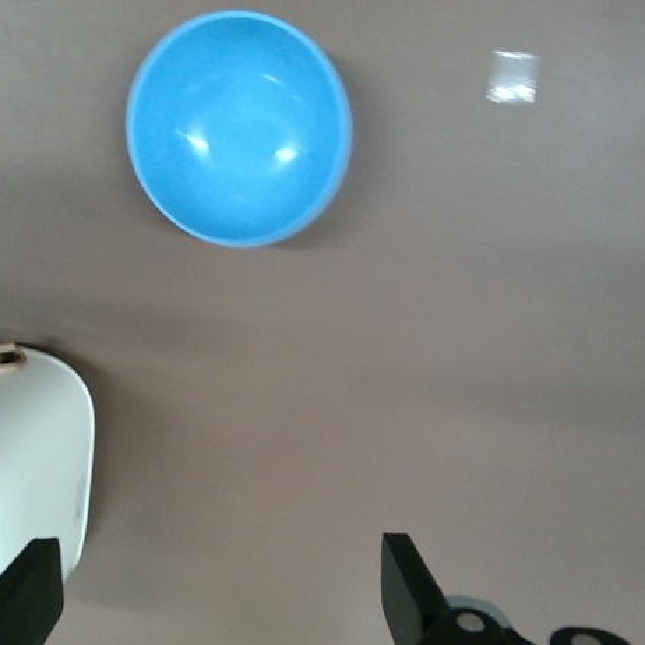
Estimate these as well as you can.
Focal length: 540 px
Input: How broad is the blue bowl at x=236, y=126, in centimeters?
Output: 13.7 cm
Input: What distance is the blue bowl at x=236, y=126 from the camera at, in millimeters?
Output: 371 mm
